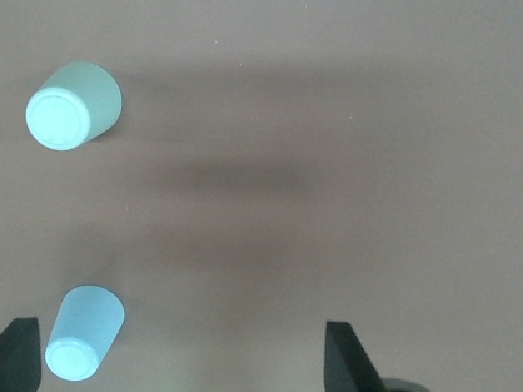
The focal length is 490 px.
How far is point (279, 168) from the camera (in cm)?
50.9
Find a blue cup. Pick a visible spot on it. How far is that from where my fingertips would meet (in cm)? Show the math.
Where the fingertips would meet: at (187, 332), depth ≈ 16.4 cm
Blue cup: at (84, 332), depth ≈ 50.2 cm
Ahead = object depth - fingertip depth = 50.2 - 16.4 = 33.8 cm
Right of the fingertips ≈ -13.0 cm
Down from the fingertips ≈ 12.4 cm
Total distance = √(ahead² + right² + down²) = √(33.8² + (-13.0)² + 12.4²) = 38.3 cm
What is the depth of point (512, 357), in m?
0.583
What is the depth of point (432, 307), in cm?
56.1
